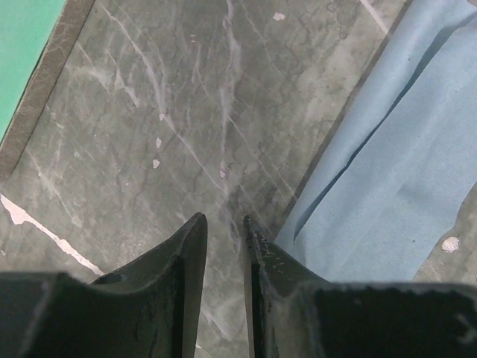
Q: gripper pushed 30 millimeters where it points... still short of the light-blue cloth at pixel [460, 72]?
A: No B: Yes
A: B: Yes
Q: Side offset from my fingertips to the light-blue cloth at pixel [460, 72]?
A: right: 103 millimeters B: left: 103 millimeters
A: A: right: 103 millimeters
